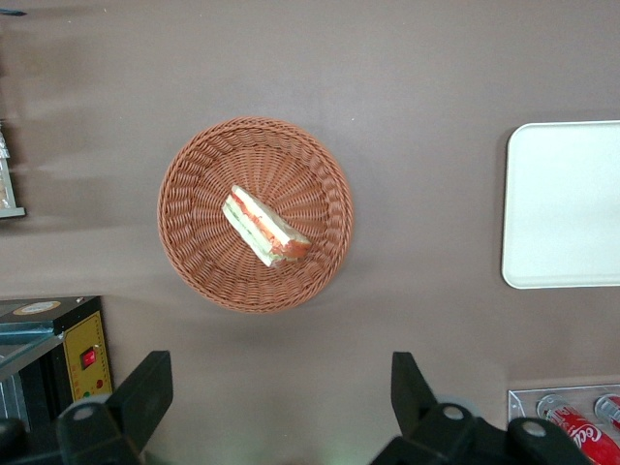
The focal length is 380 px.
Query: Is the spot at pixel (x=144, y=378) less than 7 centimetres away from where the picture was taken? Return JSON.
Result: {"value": false}
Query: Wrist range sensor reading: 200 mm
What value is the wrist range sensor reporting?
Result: 200 mm
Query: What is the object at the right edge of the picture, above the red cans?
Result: It is a white rectangular tray with rounded corners.
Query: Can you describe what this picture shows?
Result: A sandwich lies in a round wicker basket on a grey surface, with a white tray to the right, red cans at the lower right, a black and yellow device at the lower left, and black gripper fingers along the bottom edge.
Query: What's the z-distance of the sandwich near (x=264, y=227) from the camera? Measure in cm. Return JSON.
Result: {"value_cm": 51.5}
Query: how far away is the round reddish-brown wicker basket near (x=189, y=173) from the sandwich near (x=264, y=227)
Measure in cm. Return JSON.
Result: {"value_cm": 16.0}
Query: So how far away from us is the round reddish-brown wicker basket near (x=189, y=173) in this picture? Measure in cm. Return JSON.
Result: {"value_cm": 57.3}
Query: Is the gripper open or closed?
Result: It is open.
